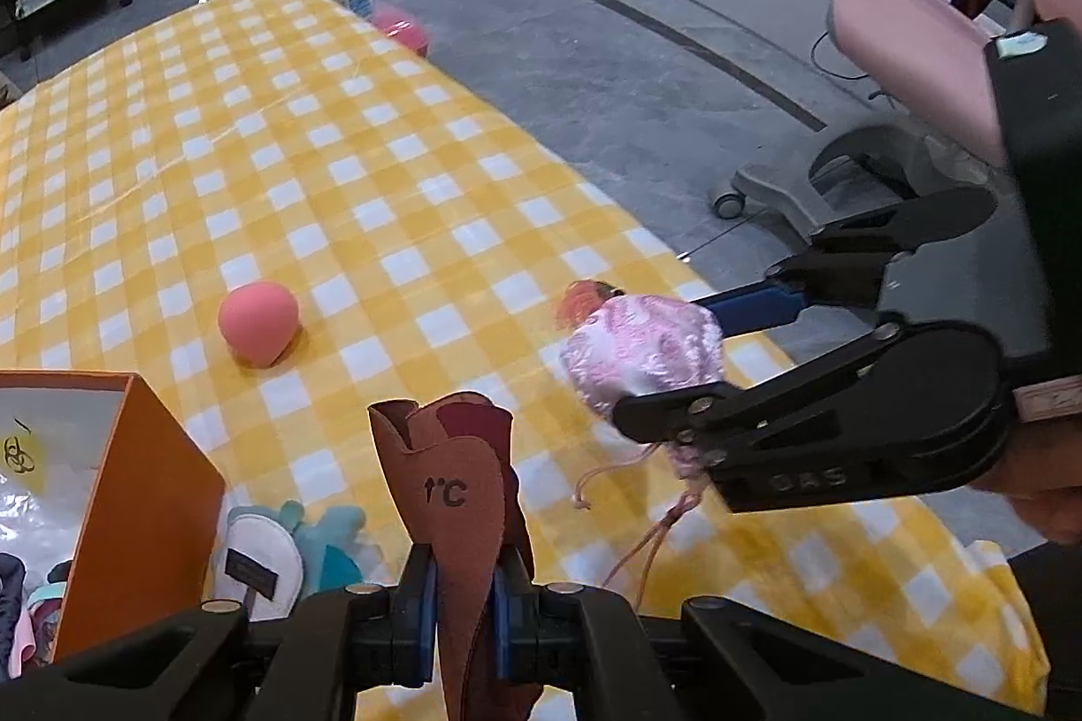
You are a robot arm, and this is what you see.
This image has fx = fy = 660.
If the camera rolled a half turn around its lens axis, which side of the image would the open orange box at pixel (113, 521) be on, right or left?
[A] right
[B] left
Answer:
A
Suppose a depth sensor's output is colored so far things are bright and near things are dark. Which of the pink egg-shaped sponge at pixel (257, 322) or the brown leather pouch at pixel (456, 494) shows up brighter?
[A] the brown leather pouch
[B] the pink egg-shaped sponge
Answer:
B
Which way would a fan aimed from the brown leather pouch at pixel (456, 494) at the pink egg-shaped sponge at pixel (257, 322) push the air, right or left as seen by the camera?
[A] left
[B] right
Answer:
A
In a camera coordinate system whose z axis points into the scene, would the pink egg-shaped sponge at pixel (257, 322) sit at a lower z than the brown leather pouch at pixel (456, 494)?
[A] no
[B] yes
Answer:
A
